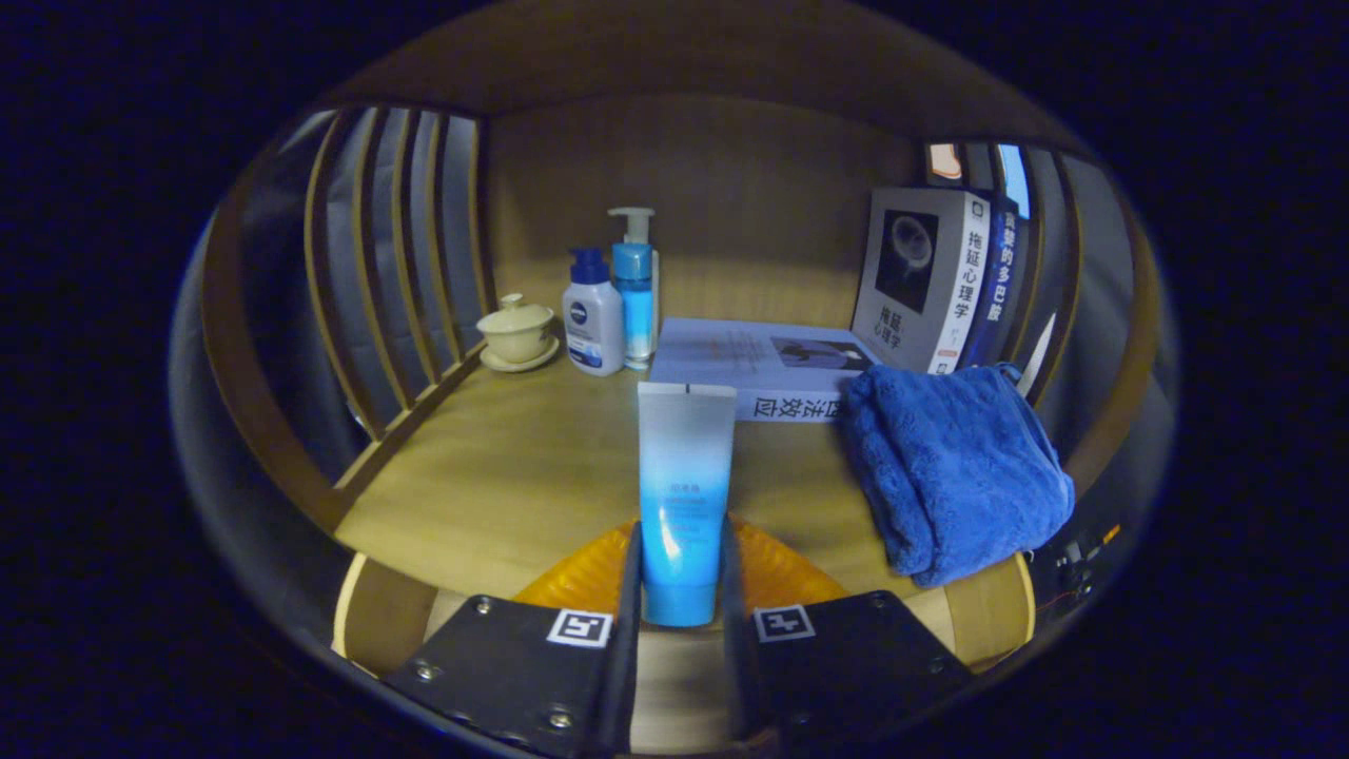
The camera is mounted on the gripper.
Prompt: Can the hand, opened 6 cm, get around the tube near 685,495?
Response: yes

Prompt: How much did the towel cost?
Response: The photo can't show what the towel cost.

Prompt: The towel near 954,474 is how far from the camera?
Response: 13.9 cm

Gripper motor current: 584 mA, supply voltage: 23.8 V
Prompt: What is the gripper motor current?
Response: 584 mA

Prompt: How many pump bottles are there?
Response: Two

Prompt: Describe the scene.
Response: A gripper with black plates and printed markers holds an upright tube in front of a wooden shelf with slatted sides. On the shelf are a lidded cup on a saucer, pump bottles, some books and a folded blue towel. The view is round and dark at the edges, as if through a fisheye lens.

